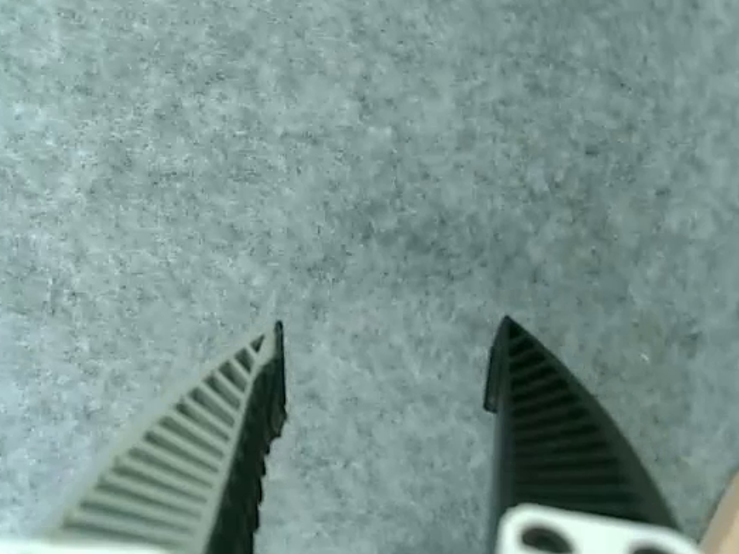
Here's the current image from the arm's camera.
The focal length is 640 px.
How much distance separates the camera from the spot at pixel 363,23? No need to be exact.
Approximately 19 centimetres.
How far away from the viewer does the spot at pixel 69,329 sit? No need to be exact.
Looks like 19 centimetres.
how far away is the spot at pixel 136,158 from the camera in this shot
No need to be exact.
That's 18 centimetres.
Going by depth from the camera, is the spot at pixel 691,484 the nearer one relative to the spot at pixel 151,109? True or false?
False.
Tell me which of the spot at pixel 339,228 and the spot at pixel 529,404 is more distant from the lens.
The spot at pixel 339,228 is farther.
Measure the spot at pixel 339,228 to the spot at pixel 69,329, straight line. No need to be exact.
Somewhere around 8 centimetres.
